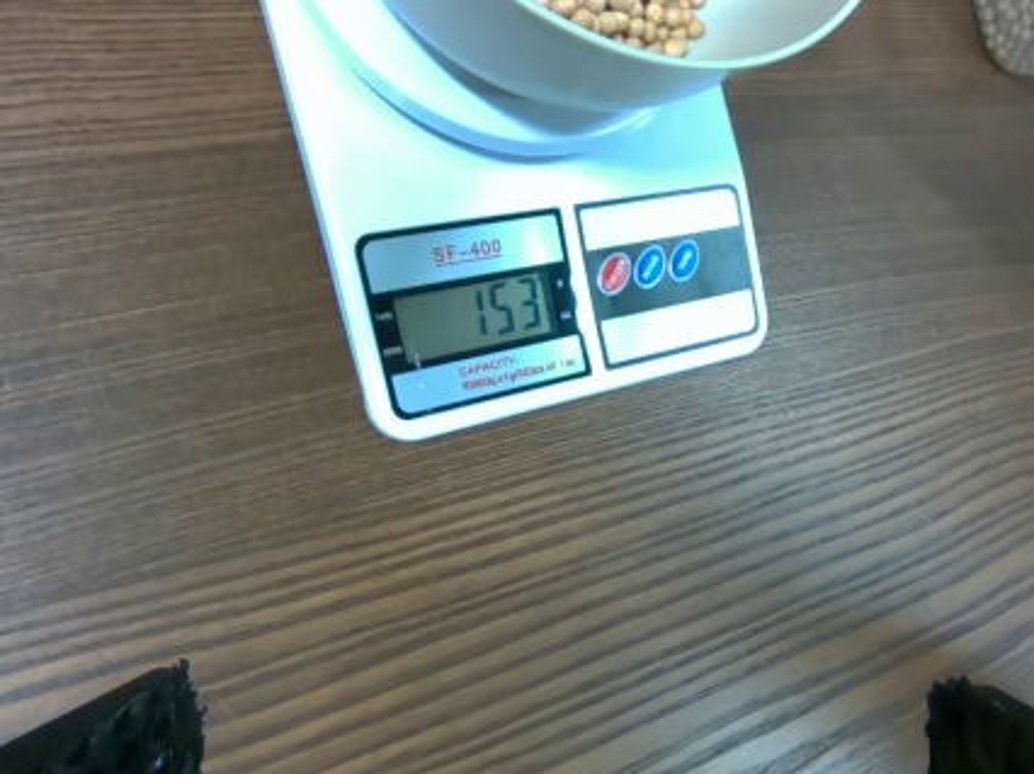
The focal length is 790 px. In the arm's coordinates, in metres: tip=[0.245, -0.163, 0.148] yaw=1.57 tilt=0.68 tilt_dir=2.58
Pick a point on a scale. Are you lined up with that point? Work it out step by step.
Scale: pixel (542, 234)
Going straight down, the gripper lands at: (372, 598)
Offset right in the picture ≈ 0.045 m
Offset up in the picture ≈ 0.116 m
Picture right, in the arm's axes = (cos(yaw), sin(yaw)) = (cos(1.57), sin(1.57)) = (0.001, 1.000)
Picture up, in the arm's axes = (-sin(yaw), cos(yaw)) = (-1.000, 0.001)
Move = offset right × picture right + offset up × picture up = 0.045 × (0.001, 1.000) + 0.116 × (-1.000, 0.001) = (-0.116, 0.045) m
Goal = tip + move = (0.245, -0.163) + (-0.116, 0.045) = (0.129, -0.118) m
Length of the move = √((-0.116)² + 0.045²) = 0.124 m
Lined up (within 0.02 m)? 0.124 ≥ 0.02, so no
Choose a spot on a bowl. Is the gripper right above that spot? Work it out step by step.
Bowl: pixel (503, 37)
Going straight down, the gripper lands at: (372, 598)
Offset right in the picture ≈ 0.011 m
Offset up in the picture ≈ 0.137 m
Picture right, in the arm's axes = (cos(yaw), sin(yaw)) = (cos(1.57), sin(1.57)) = (0.001, 1.000)
Picture up, in the arm's axes = (-sin(yaw), cos(yaw)) = (-1.000, 0.001)
Move = offset right × picture right + offset up × picture up = 0.011 × (0.001, 1.000) + 0.137 × (-1.000, 0.001) = (-0.137, 0.011) m
Goal = tip + move = (0.245, -0.163) + (-0.137, 0.011) = (0.108, -0.152) m
Length of the move = √((-0.137)² + 0.011²) = 0.137 m
Lined up (within 0.02 m)? 0.137 ≥ 0.02, so no
